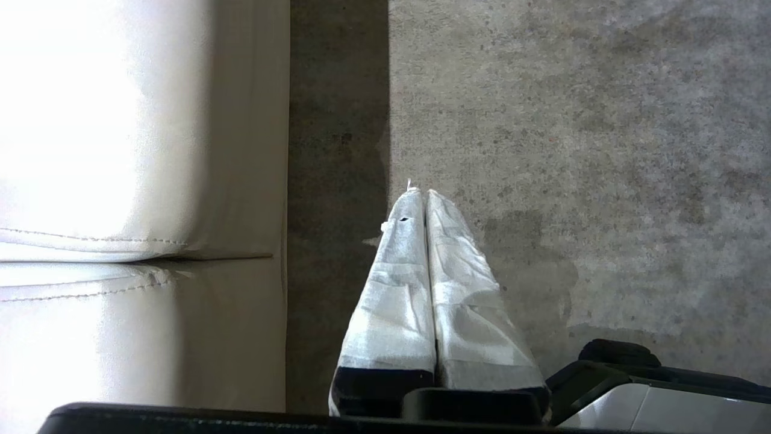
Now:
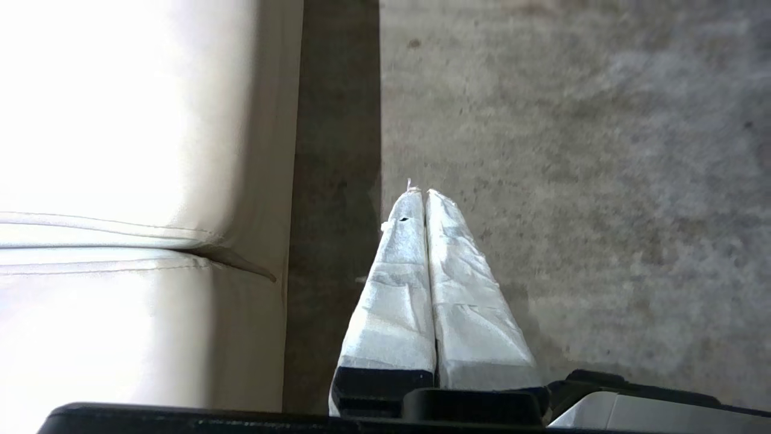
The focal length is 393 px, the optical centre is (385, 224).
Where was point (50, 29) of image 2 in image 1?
out of view
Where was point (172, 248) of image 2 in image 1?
[121, 262]
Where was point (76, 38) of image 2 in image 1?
out of view
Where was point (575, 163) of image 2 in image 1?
[612, 108]
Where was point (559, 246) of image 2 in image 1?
[587, 204]
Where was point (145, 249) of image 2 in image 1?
[86, 265]
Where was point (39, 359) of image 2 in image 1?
out of view
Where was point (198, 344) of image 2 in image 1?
[161, 379]
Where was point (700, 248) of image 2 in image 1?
[748, 205]
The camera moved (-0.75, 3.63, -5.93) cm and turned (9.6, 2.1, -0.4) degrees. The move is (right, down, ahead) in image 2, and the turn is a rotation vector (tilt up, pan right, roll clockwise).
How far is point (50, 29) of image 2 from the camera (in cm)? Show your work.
In image 1: out of view, so can't triangulate
Depth ≈ 26.2 cm
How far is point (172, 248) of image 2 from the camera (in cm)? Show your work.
In image 1: (121, 262)
Lens distortion: small
With the camera's turn undone = (121, 262) rotated by (-9.6, -2.1, 0.4) degrees = (90, 330)
Parallax in x = 90 - 172 = -82 px
Pixels from centre = 90 - 385 = -295 px
Depth = (focal length · move right - pixels from centre · move ahead) / parallax = (393 · (-0.75) - (-295) · (-5.93)) / (-82) = (-294.75 - 1749.35) / (-82) = -2044.1 / (-82) = 24.9 cm
